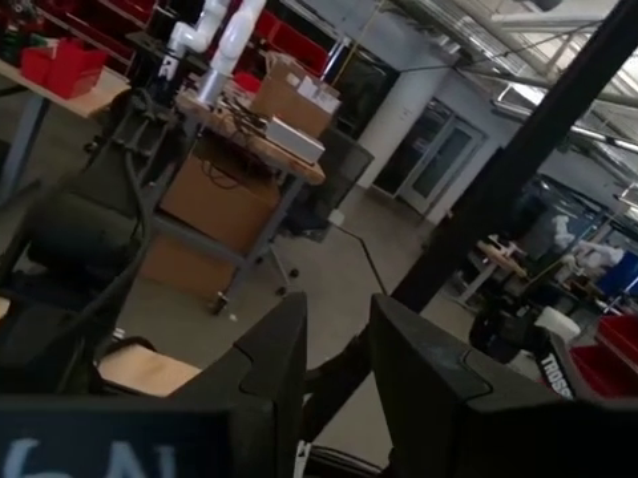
The spot at (593, 154) lies at roughly 5.3 m from the camera.
Along the camera's viewing axis, the spot at (343, 49) is 4.4 m out.
The z-distance from the camera to the spot at (477, 291) is 5.4 m.
From the viewpoint, the spot at (396, 171) is farther than the spot at (636, 353) by approximately 3.2 m.
The direct distance between the spot at (396, 171) and the spot at (343, 49) works out to 2.1 m.
